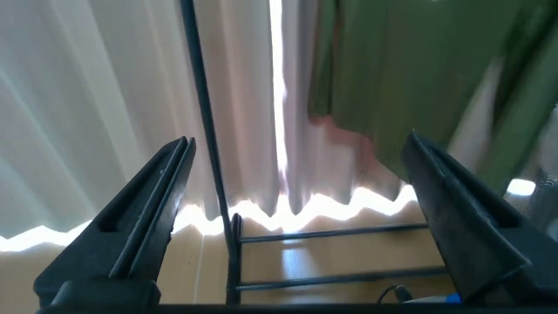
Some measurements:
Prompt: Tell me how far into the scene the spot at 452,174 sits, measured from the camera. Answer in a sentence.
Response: Relative to the camera, the spot at 452,174 sits at a depth of 5.1 inches.

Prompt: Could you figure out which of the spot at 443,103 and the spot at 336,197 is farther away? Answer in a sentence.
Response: Between the spot at 443,103 and the spot at 336,197, the object deeper in the scene is the spot at 336,197.

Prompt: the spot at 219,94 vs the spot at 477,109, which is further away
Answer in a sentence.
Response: Seen from the camera, of the spot at 219,94 and the spot at 477,109 the further one is the spot at 219,94.

